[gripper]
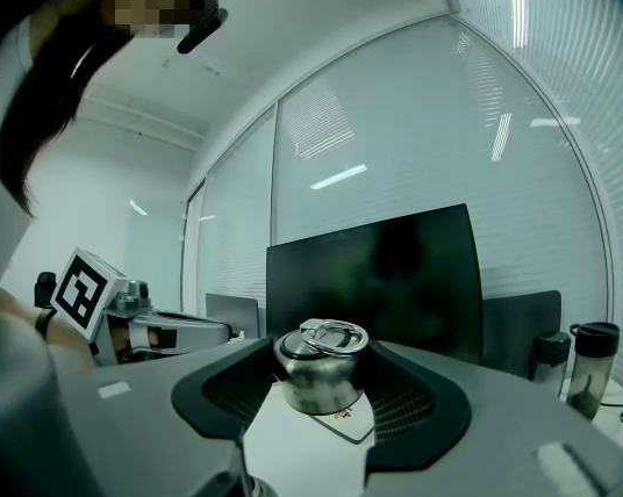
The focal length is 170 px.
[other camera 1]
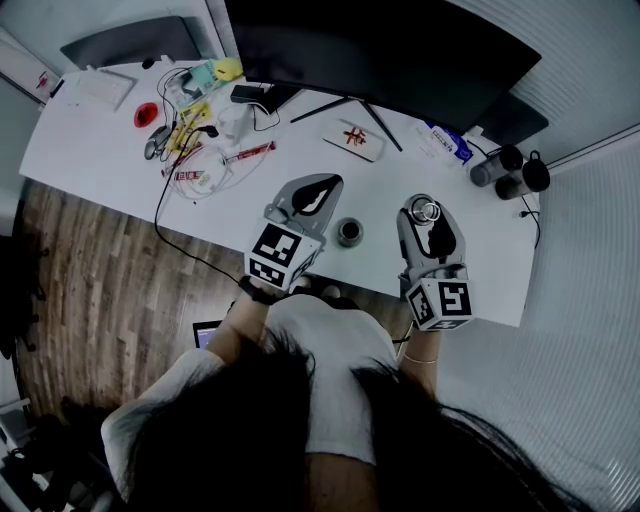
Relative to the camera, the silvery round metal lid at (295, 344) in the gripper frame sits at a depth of 8.4 cm.
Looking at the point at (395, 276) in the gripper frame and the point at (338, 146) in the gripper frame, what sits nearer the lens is the point at (395, 276) in the gripper frame.
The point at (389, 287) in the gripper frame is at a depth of 35.9 cm.
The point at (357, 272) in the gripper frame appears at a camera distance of 41.2 cm.
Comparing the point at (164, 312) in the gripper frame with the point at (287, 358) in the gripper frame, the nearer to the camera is the point at (287, 358) in the gripper frame.
